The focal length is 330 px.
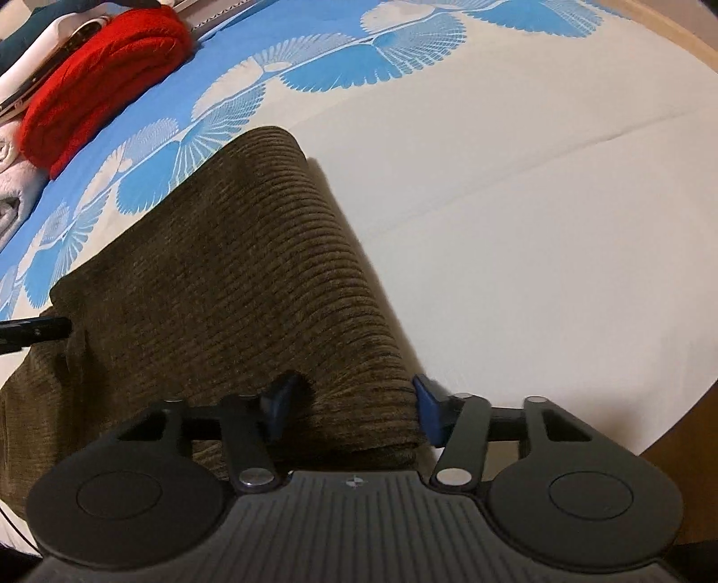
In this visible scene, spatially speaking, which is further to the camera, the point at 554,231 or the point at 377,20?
the point at 377,20

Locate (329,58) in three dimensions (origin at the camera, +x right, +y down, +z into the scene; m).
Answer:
(-0.035, -0.325, 0.359)

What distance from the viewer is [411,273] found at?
201 millimetres

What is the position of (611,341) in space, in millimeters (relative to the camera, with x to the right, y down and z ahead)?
(144, 22, 147)

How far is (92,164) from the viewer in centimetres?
52.6

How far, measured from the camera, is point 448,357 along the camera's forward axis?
175 mm

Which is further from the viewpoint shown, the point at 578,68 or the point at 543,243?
the point at 578,68

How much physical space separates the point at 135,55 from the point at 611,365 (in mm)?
1000

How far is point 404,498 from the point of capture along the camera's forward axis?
5.2 centimetres

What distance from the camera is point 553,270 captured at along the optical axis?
174mm

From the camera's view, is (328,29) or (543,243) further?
(328,29)

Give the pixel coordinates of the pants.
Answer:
(251, 278)

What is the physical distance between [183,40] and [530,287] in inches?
36.62

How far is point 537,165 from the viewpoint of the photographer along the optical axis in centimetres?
20.5

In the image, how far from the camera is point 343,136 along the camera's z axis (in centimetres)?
27.2

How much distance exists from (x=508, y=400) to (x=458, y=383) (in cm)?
2.9

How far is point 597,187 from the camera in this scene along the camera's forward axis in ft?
0.600

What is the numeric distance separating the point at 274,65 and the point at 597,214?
0.471m
